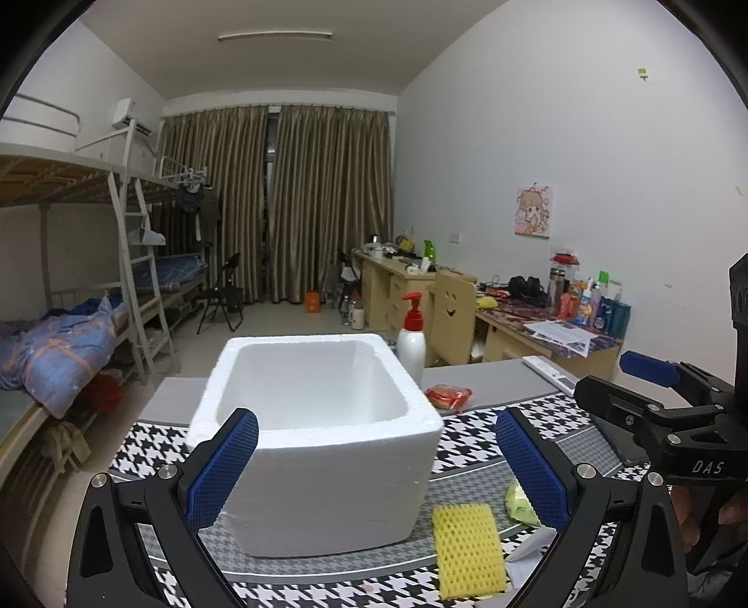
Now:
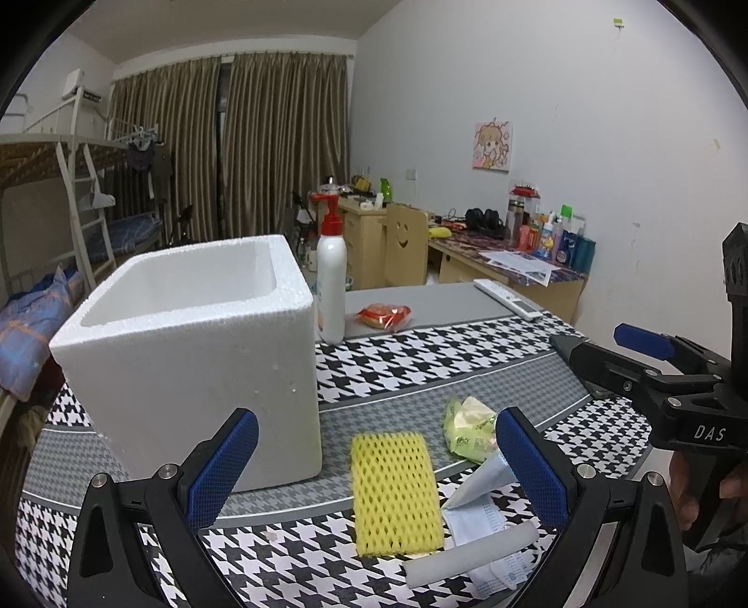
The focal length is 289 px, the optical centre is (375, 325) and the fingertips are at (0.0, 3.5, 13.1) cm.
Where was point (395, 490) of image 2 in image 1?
[470, 549]
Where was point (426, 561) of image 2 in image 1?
[491, 600]
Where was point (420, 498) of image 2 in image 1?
[489, 554]
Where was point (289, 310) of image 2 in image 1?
[428, 431]
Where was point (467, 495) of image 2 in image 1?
[523, 551]
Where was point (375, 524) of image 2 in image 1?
[455, 574]
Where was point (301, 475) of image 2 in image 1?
[393, 539]
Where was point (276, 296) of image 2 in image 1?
[414, 417]
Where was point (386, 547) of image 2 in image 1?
[464, 592]
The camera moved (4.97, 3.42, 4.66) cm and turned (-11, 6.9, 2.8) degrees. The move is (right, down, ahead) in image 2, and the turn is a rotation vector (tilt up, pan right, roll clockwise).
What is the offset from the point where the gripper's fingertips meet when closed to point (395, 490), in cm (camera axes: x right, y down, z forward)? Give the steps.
Match in image 1: (470, 549)
Lens distortion: too large to triangulate
Depth ≈ 17.0 cm
Right of the camera ≈ 1.3 cm
Down from the camera ≈ 11.0 cm
Offset = (right, down, depth) - fingertips = (1.3, 11.0, 17.0) - (0.0, 3.5, 13.1) = (1.3, 7.5, 3.9) cm
Between the fingers? no
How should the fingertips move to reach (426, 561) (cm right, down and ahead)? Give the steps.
Match in image 1: (491, 600)
Lens distortion: too large to triangulate
Depth ≈ 12.8 cm
Right of the camera ≈ 3.0 cm
Down from the camera ≈ 14.1 cm
Offset = (right, down, depth) - fingertips = (3.0, 14.1, 12.8) - (0.0, 3.5, 13.1) = (3.0, 10.6, -0.3) cm
Between the fingers? no
